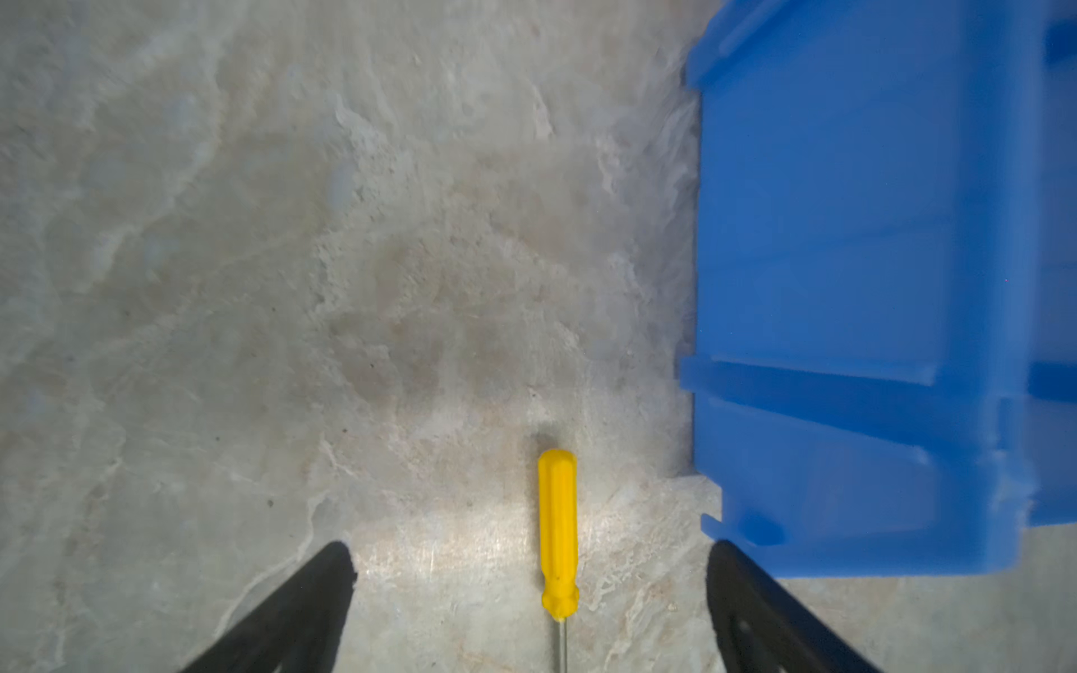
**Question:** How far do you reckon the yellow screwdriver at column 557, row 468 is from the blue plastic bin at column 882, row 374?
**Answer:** 111 mm

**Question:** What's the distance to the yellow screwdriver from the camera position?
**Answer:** 162 mm

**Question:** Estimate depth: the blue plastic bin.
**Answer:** 98 mm

